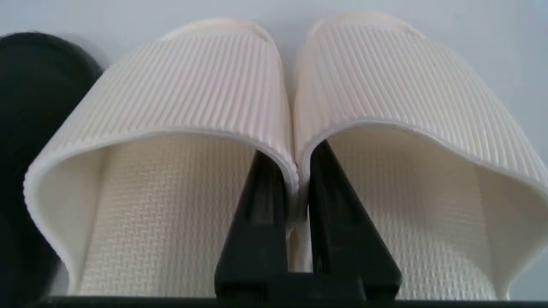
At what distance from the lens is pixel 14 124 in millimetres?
172

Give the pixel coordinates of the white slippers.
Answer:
[205, 94]

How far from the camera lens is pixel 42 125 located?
17.2cm
